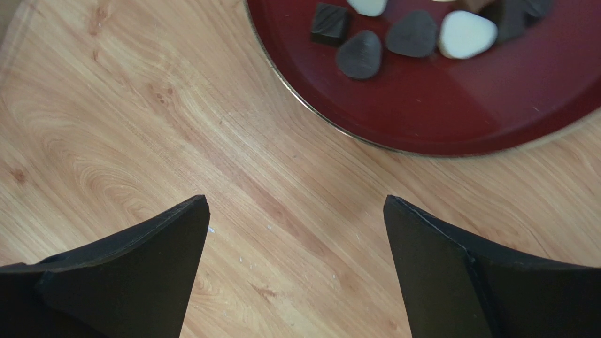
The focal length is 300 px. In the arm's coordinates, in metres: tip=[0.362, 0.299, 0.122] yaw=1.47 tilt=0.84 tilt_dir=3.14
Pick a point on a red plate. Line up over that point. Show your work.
Red plate: pixel (443, 107)
Going straight down, the gripper lands at: (310, 182)
Error right in the image ~ 0.102 m
Error up in the image ~ 0.059 m
Image right, in the arm's axes = (cos(yaw), sin(yaw)) = (cos(1.47), sin(1.47)) = (0.101, 0.995)
Image up, in the arm's axes = (-sin(yaw), cos(yaw)) = (-0.995, 0.101)
Move = error right * image right + error up * image up = 0.102 * (0.101, 0.995) + 0.059 * (-0.995, 0.101) = (-0.048, 0.107) m
New position = tip + move = (0.362, 0.299) + (-0.048, 0.107) = (0.314, 0.406) m
Length of the move = sqrt((-0.048)**2 + 0.107**2) = 0.117 m
Lined up before the move (within 0.02 m)? 0.117 >= 0.02, so no
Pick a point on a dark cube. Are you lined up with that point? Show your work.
Dark cube: pixel (330, 26)
Going straight down, the gripper lands at: (310, 182)
Error right in the image ~ 0.017 m
Error up in the image ~ 0.117 m
Image right, in the arm's axes = (cos(yaw), sin(yaw)) = (cos(1.47), sin(1.47)) = (0.101, 0.995)
Image up, in the arm's axes = (-sin(yaw), cos(yaw)) = (-0.995, 0.101)
Move = error right * image right + error up * image up = 0.017 * (0.101, 0.995) + 0.117 * (-0.995, 0.101) = (-0.115, 0.029) m
New position = tip + move = (0.362, 0.299) + (-0.115, 0.029) = (0.247, 0.328) m
Length of the move = sqrt((-0.115)**2 + 0.029**2) = 0.119 m
Lined up (within 0.02 m)? 0.119 >= 0.02, so no
